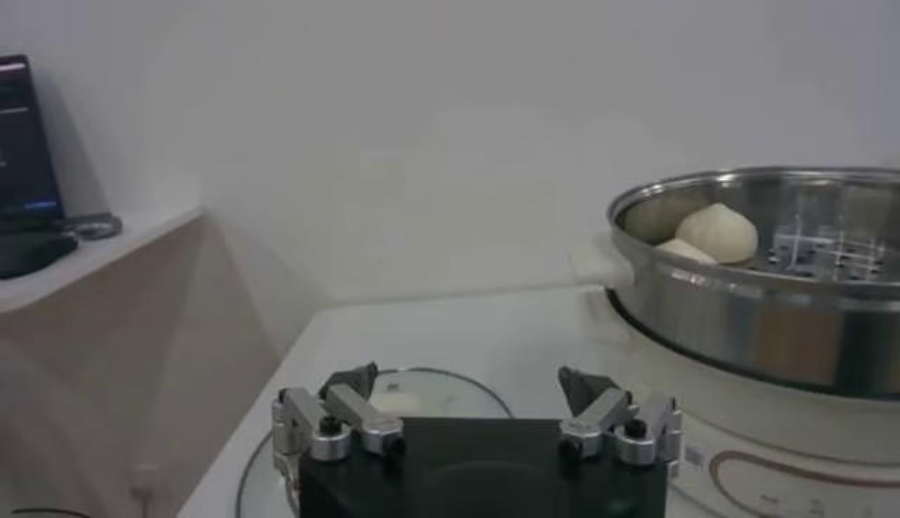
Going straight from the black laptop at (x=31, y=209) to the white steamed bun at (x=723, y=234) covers 0.988 m.
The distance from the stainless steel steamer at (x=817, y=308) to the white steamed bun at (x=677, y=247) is 0.135 m.
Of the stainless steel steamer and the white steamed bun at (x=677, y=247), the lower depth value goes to the stainless steel steamer.
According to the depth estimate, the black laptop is 0.740 m from the camera.
